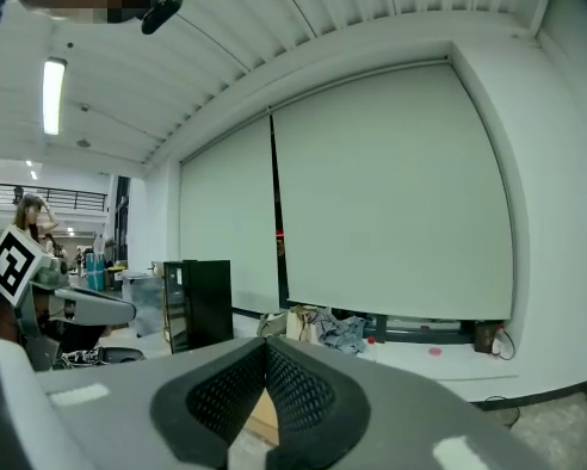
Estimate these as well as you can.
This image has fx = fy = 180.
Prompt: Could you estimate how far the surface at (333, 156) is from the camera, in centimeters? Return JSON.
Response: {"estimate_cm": 129.8}

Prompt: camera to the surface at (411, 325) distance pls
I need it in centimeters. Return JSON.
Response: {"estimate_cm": 121.0}

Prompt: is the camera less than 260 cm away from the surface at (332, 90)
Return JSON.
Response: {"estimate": true}

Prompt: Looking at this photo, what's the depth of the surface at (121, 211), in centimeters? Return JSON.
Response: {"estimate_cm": 432.6}

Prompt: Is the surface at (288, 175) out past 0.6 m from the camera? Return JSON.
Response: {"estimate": true}

